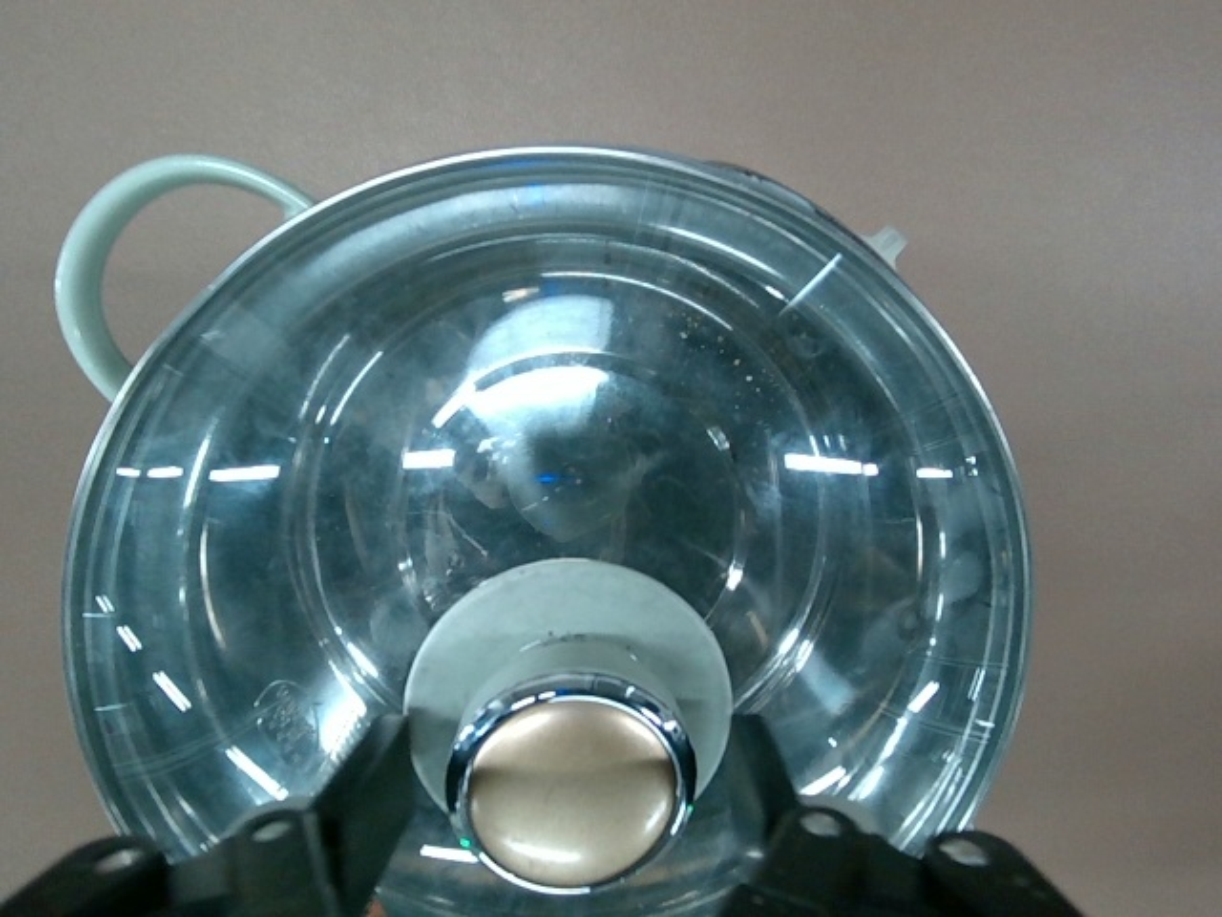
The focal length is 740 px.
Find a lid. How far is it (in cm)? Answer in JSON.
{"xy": [493, 363], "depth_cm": 20.9}
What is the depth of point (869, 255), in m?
0.18
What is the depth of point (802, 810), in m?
0.12
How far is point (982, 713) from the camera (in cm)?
20.6
